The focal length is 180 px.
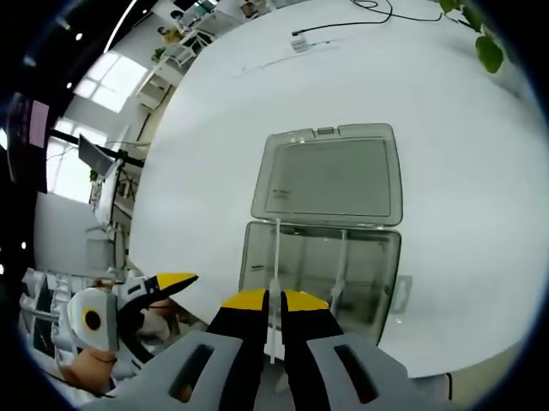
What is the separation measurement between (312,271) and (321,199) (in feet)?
0.285

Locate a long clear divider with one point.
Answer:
(276, 256)

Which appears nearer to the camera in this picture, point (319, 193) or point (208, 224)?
point (319, 193)

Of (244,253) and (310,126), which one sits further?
(310,126)

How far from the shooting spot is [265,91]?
314mm

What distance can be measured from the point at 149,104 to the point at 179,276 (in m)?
5.011

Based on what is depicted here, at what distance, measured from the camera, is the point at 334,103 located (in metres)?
0.235

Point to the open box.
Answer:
(391,274)

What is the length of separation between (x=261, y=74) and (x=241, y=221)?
0.339 meters

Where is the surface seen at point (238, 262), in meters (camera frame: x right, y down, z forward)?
(-0.056, 0.080, 0.261)

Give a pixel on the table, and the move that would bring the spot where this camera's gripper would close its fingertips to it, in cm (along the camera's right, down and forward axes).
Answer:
[214,129], offset (-14.0, -24.1, 24.0)

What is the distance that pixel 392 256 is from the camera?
163 millimetres

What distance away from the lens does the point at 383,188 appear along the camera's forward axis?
0.526ft

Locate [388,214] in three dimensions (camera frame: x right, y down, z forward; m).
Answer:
(0.108, 0.005, 0.150)

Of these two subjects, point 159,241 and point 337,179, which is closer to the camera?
point 337,179

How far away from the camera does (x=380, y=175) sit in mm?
165

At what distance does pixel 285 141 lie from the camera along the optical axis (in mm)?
229

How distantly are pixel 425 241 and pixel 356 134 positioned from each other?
0.482ft

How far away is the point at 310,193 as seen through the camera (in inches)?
7.82

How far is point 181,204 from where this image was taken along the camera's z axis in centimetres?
36.8
